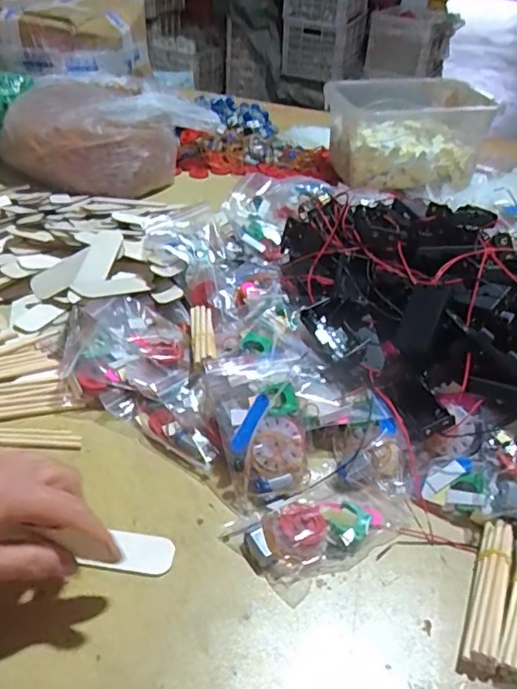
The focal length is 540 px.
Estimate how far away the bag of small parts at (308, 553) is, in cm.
39.0
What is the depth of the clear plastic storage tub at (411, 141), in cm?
86.7
